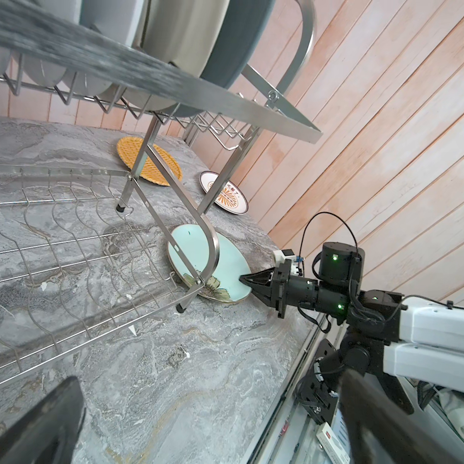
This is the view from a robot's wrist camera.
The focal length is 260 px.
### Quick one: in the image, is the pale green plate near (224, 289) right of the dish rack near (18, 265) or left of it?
right

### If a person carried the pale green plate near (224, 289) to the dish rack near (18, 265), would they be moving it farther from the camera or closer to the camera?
closer

